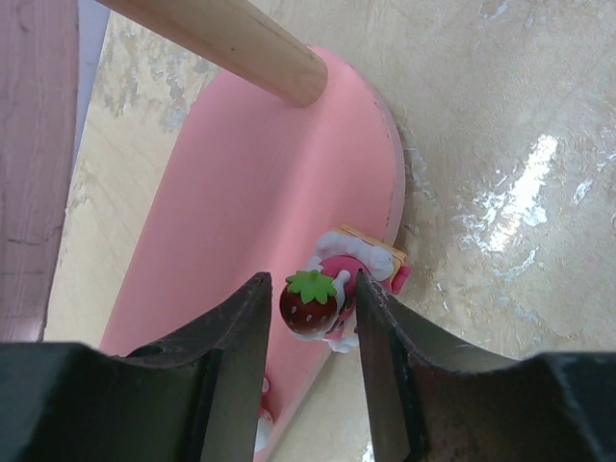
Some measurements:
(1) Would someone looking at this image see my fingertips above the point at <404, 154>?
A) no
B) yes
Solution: A)
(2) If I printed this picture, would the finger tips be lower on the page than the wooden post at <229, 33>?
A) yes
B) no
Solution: A)
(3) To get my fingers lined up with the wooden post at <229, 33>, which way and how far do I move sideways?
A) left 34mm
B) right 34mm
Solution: A)
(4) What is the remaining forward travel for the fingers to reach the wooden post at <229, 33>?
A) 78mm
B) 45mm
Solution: A)
